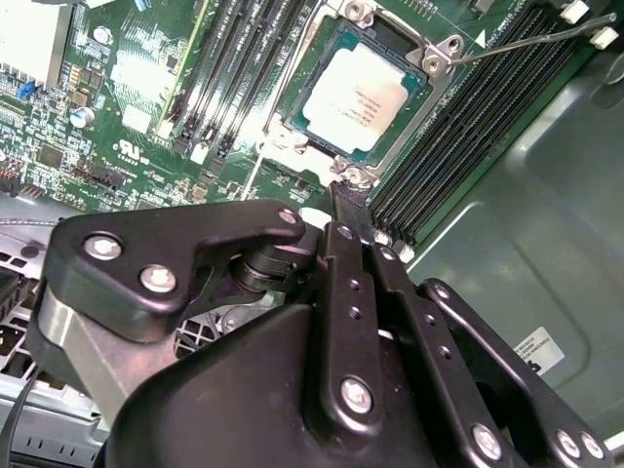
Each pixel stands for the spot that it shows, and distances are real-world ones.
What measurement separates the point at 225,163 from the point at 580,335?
18.5 centimetres

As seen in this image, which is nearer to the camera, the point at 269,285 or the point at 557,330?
the point at 269,285

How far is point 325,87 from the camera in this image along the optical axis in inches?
7.42

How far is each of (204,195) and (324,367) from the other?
0.180 meters

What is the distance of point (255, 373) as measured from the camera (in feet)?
0.223

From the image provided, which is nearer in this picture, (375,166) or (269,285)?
(269,285)

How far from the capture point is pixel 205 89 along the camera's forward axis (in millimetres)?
193

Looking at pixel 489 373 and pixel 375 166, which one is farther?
pixel 375 166

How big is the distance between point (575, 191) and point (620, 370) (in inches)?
3.18

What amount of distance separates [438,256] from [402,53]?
11.8cm

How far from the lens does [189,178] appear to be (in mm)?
225

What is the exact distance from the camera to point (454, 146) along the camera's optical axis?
0.213 m

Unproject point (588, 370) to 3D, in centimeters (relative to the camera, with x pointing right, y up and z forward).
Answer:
(9.8, -4.9, 13.5)

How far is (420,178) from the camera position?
0.735ft

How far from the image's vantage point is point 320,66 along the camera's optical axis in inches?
7.42

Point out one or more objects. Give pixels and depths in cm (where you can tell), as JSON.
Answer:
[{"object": "cpu", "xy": [356, 97], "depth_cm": 19.2}, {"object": "thin wire locking lever", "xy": [526, 41]}]

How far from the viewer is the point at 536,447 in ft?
0.268

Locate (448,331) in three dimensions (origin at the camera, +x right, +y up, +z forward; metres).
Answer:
(0.034, -0.025, 0.097)
